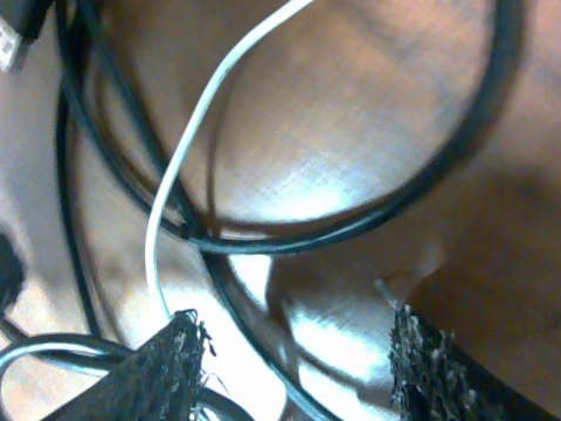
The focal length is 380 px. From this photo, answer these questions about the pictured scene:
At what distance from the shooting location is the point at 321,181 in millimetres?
100

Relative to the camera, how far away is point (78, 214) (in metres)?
0.144

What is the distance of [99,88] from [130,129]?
19mm

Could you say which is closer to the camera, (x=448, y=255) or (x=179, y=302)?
(x=448, y=255)

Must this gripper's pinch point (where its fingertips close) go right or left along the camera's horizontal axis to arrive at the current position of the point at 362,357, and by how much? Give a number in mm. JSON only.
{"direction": "right", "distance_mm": 21}

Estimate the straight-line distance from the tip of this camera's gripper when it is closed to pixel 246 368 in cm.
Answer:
3.1

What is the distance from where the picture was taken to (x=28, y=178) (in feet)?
0.509

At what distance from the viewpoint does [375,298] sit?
0.098 meters

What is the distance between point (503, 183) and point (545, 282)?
0.023m

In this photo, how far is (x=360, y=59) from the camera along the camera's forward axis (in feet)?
0.299

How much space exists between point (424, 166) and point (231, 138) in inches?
2.11

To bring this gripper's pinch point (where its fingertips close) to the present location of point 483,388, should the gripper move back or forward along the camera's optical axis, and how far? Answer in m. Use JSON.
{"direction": "back", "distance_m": 0.031}

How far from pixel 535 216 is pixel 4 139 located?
190 mm

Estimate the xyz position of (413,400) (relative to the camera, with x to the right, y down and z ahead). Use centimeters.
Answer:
(2.7, 3.9, 7.8)

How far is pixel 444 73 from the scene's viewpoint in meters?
0.083

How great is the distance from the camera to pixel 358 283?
0.099m

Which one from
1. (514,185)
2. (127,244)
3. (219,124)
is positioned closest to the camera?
(514,185)

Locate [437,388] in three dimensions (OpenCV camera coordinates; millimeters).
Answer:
(27, 31, 65)

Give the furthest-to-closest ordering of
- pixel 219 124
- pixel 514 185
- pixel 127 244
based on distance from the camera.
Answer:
pixel 127 244, pixel 219 124, pixel 514 185

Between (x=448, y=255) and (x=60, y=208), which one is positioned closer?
(x=448, y=255)

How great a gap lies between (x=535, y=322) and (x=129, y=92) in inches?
5.12

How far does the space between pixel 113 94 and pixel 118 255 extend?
5.6cm

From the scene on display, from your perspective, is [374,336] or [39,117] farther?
[39,117]

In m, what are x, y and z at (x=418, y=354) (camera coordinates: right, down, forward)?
(0.028, 0.029, 0.076)

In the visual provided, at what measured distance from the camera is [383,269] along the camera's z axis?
3.76 inches

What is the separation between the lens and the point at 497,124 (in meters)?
0.080

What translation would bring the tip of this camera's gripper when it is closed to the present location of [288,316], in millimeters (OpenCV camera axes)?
(1, -4, 15)
